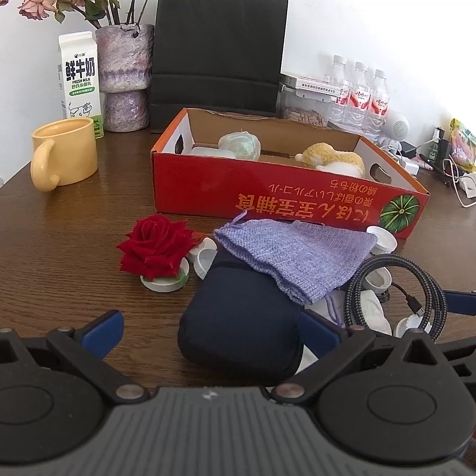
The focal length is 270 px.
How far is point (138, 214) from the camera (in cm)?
29.5
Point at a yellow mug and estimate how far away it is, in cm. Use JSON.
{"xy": [64, 146], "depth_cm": 30.7}
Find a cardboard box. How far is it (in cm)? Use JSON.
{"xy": [272, 187], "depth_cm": 26.5}
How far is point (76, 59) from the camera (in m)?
0.379
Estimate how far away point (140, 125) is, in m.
0.541
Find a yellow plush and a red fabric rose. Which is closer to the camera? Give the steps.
Yellow plush: at (319, 156), depth ≈ 37.1 cm
Red fabric rose: at (156, 246), depth ≈ 19.5 cm
Depths: 19.5 < 37.1
Closer: red fabric rose
